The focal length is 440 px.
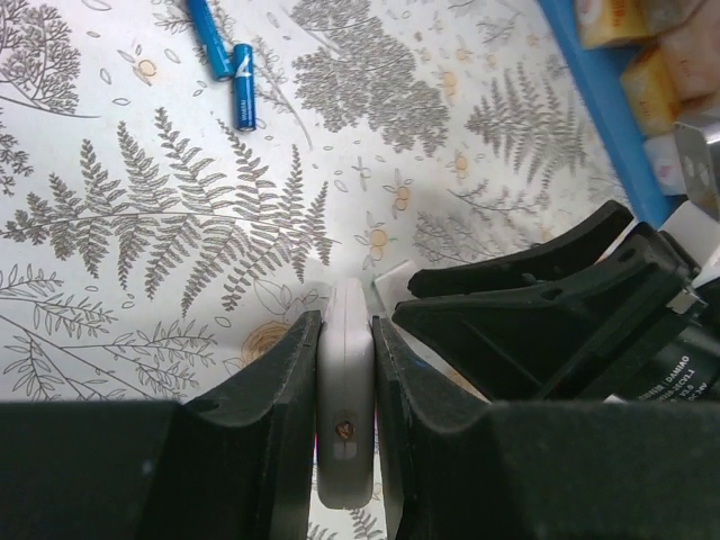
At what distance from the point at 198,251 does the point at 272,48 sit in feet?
0.393

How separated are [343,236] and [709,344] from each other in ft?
0.615

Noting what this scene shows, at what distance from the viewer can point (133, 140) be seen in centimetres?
20.7

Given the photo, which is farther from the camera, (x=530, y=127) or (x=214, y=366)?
(x=530, y=127)

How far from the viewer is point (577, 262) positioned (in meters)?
0.234

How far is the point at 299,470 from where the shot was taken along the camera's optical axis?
10.2 centimetres

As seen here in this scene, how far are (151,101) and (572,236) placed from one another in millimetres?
224

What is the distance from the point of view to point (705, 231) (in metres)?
0.191

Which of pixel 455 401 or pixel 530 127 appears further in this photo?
pixel 530 127

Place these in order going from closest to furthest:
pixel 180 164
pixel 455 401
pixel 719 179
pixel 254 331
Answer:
1. pixel 455 401
2. pixel 719 179
3. pixel 180 164
4. pixel 254 331

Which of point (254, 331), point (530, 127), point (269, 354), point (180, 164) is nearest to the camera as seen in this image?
point (269, 354)

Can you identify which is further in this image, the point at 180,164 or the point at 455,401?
the point at 180,164

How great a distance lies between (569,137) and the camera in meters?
0.393

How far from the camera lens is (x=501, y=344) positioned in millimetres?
212

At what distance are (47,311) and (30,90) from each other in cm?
9.4

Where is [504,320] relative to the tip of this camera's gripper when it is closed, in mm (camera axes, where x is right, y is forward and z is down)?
(73, 58, 4)

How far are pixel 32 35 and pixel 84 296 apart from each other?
0.371ft

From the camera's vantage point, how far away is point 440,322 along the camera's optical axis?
0.735ft

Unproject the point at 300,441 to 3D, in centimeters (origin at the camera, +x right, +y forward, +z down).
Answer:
(-1.2, 10.2, 3.9)

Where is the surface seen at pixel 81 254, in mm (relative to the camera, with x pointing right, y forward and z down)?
(-121, 196, -9)

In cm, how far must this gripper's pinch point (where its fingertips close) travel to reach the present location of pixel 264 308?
10.4

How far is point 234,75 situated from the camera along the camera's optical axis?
22.6 centimetres

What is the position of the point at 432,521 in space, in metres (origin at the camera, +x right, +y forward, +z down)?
(0.012, 0.065, 0.037)

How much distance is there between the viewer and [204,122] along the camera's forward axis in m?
0.224

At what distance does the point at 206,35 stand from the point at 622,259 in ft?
0.717

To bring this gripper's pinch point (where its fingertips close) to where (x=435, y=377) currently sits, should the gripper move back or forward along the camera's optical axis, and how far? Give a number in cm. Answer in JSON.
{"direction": "back", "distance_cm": 5.7}

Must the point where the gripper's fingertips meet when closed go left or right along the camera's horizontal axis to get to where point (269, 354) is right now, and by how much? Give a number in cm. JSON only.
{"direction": "left", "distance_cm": 1.8}
